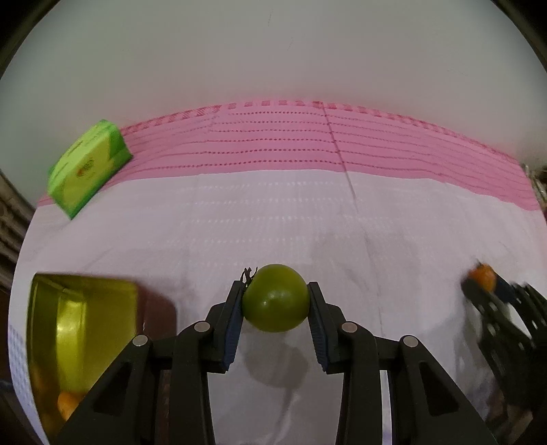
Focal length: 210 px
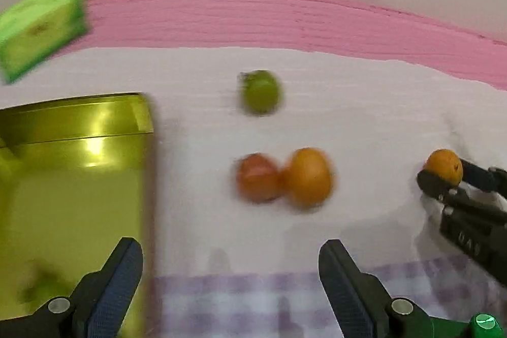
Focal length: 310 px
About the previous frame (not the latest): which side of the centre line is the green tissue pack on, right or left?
Left.
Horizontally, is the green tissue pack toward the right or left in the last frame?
Left.
